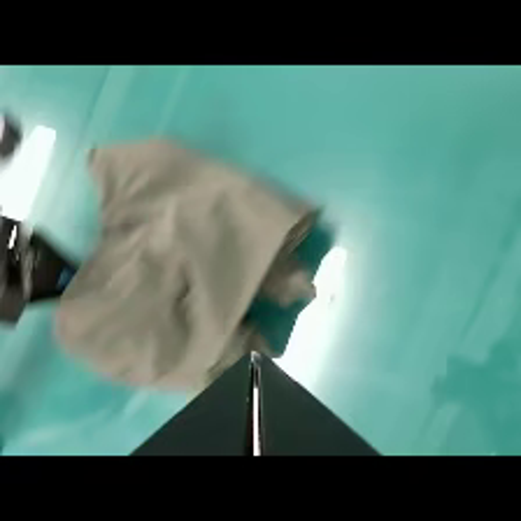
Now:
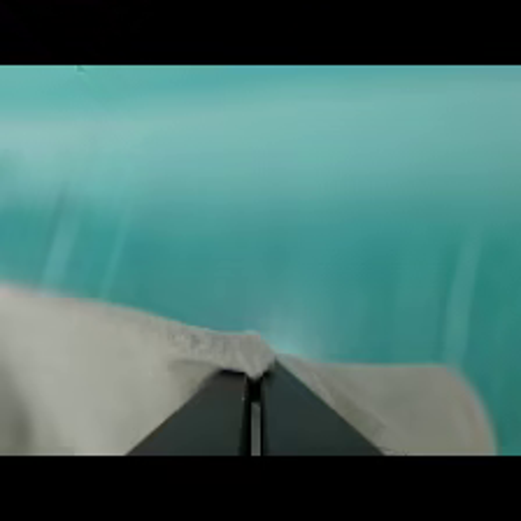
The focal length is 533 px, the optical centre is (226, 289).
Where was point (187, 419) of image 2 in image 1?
on the gripper
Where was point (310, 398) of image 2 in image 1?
on the gripper
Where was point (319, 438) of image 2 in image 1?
on the gripper
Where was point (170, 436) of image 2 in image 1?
on the gripper
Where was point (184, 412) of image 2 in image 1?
on the gripper
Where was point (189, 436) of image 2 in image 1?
on the gripper
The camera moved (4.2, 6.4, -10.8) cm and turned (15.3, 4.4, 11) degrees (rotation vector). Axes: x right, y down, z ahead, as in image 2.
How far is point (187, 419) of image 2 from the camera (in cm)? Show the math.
Match in image 1: it moves with the camera, so can't triangulate
Estimated depth: about 12.2 cm
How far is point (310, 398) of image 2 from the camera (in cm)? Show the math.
Match in image 1: it moves with the camera, so can't triangulate
Estimated depth: about 12.8 cm
